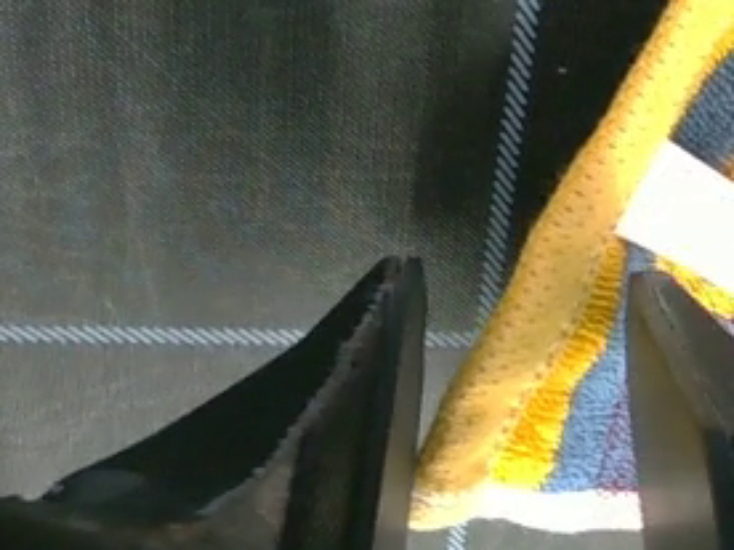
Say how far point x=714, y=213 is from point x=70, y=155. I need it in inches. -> about 3.6 in
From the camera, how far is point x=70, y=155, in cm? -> about 15.0 cm
